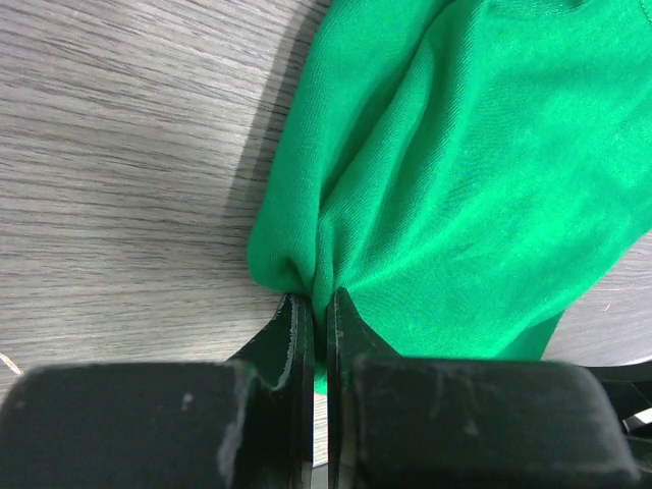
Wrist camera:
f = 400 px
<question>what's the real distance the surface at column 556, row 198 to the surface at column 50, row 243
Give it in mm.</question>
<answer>It comes to 196mm.</answer>
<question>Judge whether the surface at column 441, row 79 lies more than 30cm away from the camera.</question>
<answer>No.</answer>
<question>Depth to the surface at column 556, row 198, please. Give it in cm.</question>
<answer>Close to 18.3cm.</answer>
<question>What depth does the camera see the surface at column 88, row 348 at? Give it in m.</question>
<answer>About 0.120m from the camera.</answer>
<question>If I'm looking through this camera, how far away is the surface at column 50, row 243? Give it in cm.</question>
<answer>It's 10.1cm away.</answer>
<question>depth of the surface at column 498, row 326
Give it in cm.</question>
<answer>The camera is 20.1cm from the surface at column 498, row 326.</answer>
